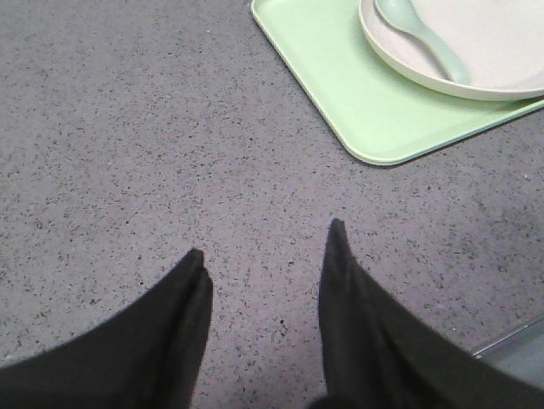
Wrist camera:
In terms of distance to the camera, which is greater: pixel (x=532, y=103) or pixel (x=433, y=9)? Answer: pixel (x=433, y=9)
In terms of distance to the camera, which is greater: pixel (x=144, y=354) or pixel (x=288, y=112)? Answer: pixel (x=288, y=112)
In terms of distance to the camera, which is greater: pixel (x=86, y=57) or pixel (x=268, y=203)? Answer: pixel (x=86, y=57)
